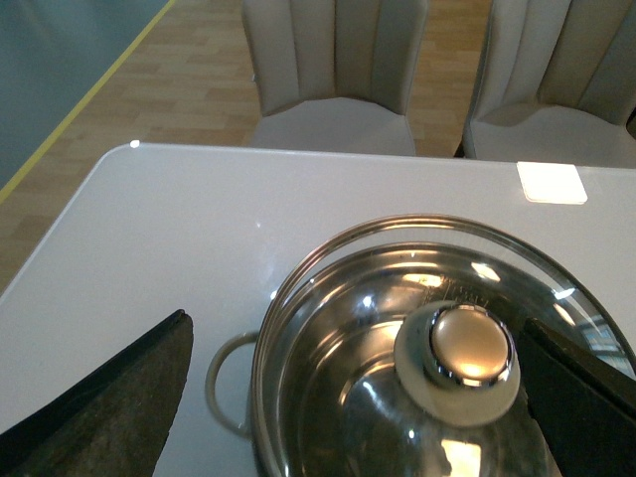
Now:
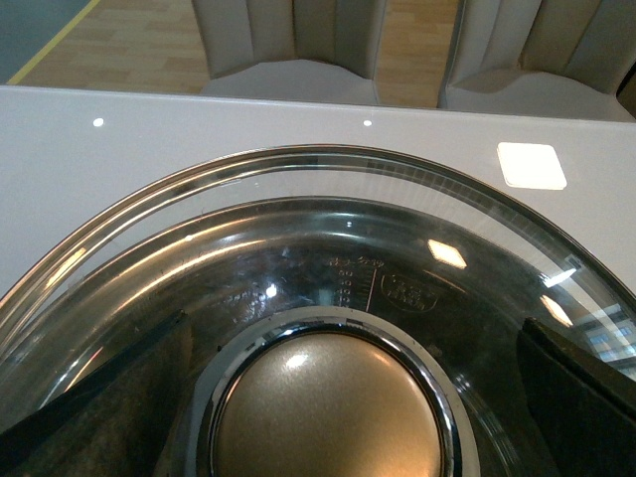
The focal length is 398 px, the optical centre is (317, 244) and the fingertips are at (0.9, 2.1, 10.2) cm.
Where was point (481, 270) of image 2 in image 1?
[514, 285]
